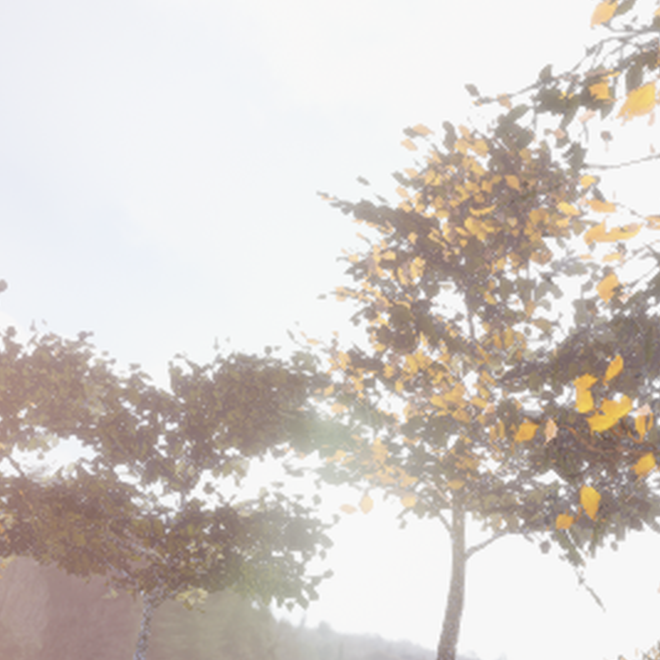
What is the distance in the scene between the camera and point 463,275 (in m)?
45.8

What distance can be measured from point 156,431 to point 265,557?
836 cm

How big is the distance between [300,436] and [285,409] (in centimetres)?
385

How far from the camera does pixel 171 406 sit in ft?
126

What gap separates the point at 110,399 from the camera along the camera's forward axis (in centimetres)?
3939

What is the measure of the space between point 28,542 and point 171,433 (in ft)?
34.9

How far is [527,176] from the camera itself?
4212 cm

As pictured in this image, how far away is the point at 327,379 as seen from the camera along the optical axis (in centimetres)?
3967

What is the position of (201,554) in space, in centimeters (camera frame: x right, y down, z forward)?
(-607, 1068, 3628)

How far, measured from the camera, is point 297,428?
3730cm

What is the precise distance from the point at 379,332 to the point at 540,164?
12.8 m

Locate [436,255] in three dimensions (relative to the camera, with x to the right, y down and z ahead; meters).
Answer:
(5.59, -3.73, 42.64)

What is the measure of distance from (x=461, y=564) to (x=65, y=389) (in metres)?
24.8

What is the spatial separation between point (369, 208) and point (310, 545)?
1807 centimetres

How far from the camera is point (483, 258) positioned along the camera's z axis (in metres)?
41.6

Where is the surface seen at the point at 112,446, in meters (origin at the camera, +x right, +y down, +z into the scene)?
(-11.20, 6.13, 39.93)

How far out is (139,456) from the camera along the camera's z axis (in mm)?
39801

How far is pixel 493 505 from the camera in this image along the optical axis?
1909 inches
